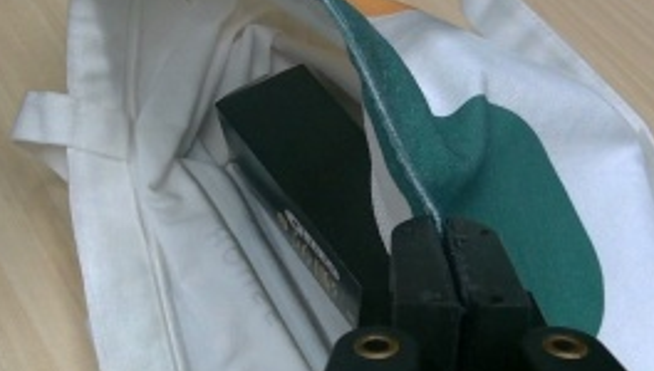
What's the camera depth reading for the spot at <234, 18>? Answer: Close to 0.299 metres.
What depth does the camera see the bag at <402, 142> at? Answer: It's roughly 0.144 metres from the lens.
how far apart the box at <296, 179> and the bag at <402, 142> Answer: About 0.097 metres, straight-line.
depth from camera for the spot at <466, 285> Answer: 0.081 metres, roughly.
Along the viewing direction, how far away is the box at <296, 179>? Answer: 0.235 metres or so.
